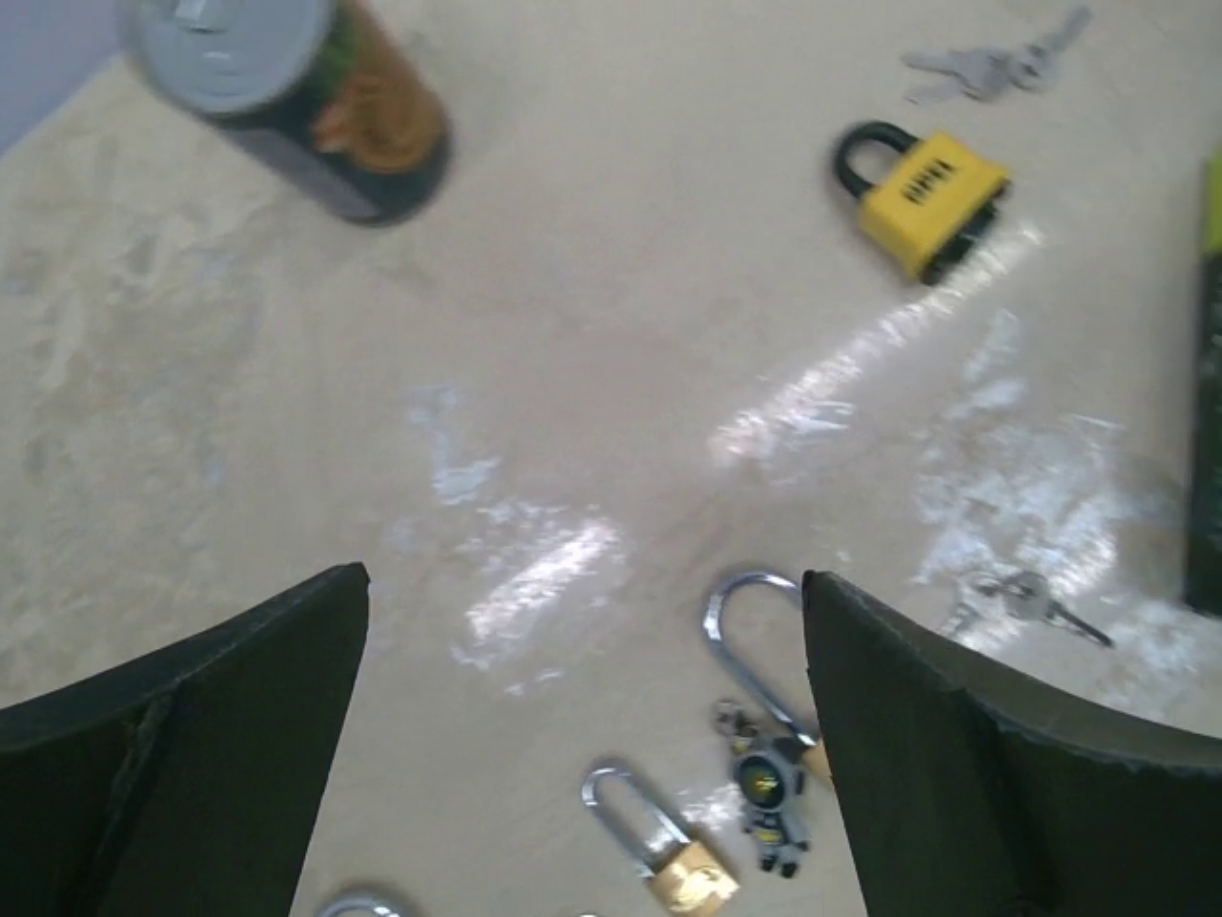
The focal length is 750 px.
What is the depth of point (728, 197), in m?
0.321
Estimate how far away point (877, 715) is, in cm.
10.6
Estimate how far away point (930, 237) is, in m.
0.279
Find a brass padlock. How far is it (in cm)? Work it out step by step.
Position in the image: (690, 879)
Edges: (632, 860), (676, 820)
Size in pixels = √((676 - 632)² + (860 - 820)²) = 59 px
Actual size ≈ 2.6 cm
Depth = focal length × actual size / size in pixels = 750 × 2.6 / 59 = 33.1 cm
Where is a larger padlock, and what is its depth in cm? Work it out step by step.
Position in the image: (930, 209)
Edges: (835, 150), (982, 236)
Size in pixels = √((982 - 835)² + (236 - 150)²) = 170 px
Actual size ≈ 6.7 cm
Depth = focal length × actual size / size in pixels = 750 × 6.7 / 170 = 29.6 cm
